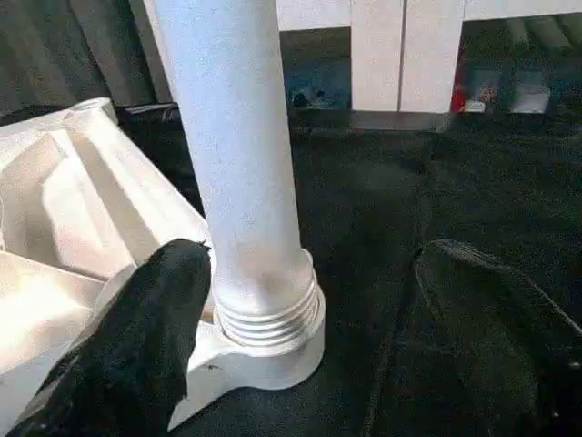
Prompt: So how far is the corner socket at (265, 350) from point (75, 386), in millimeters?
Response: 129 millimeters

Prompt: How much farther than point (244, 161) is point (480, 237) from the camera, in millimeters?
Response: 134 millimeters

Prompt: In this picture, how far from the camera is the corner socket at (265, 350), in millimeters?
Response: 169 millimeters

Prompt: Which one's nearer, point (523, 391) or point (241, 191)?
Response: point (523, 391)

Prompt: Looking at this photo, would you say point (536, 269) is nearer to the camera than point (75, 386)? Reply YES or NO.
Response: NO

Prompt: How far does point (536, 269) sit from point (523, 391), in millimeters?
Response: 211 millimeters

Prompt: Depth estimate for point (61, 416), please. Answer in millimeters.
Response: 45 millimeters

